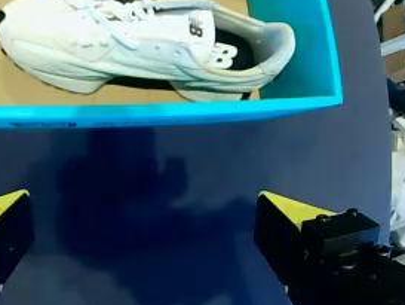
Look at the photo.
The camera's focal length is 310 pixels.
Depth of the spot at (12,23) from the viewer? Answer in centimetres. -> approx. 22.7 centimetres
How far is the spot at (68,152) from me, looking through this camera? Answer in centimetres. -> approx. 31.4 centimetres
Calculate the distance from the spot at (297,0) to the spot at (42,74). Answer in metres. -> approx. 0.282 metres
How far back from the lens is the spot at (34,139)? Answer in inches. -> approx. 11.8 inches
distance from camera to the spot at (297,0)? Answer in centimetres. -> approx. 30.7 centimetres
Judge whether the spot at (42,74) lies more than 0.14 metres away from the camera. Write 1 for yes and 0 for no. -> 1
